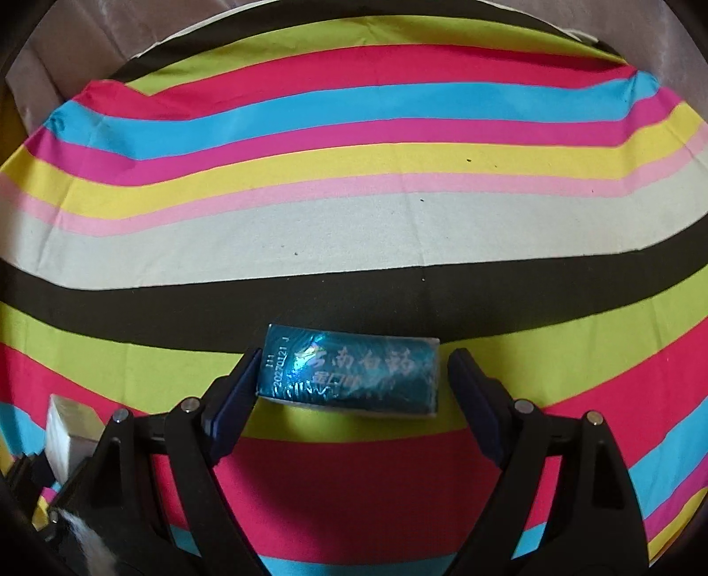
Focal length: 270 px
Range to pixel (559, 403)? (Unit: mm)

100

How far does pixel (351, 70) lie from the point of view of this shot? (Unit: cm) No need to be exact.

25

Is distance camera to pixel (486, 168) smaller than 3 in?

no

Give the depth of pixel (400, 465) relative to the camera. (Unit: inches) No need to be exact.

4

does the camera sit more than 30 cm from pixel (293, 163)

no

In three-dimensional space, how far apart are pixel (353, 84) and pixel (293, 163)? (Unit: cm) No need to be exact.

14

